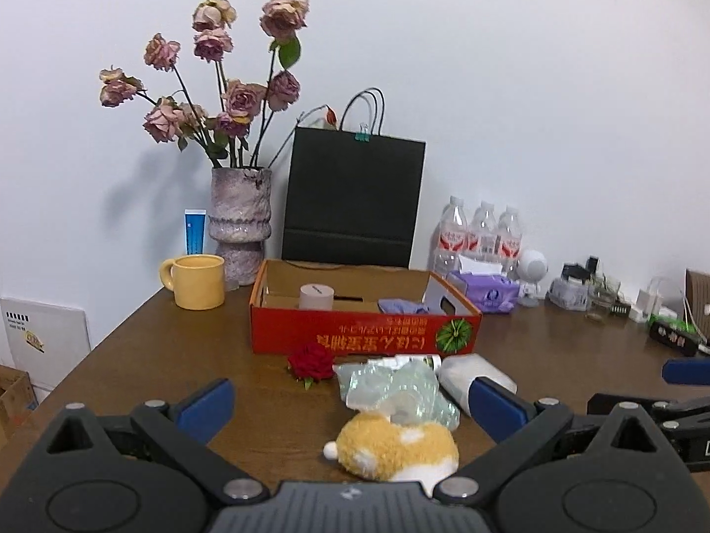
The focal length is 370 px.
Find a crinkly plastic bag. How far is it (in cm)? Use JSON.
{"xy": [396, 388], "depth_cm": 29.6}
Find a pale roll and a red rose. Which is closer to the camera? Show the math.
Pale roll: at (316, 297), depth ≈ 58.1 cm
Red rose: at (312, 362), depth ≈ 43.7 cm
Comparison: 43.7 < 58.1
Answer: red rose
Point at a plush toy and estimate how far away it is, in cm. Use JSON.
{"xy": [396, 448], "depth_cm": 27.4}
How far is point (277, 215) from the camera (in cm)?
79.9
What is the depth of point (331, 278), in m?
0.70
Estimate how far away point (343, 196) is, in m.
0.69
